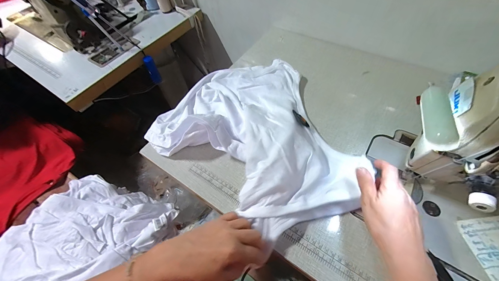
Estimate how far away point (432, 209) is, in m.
0.33
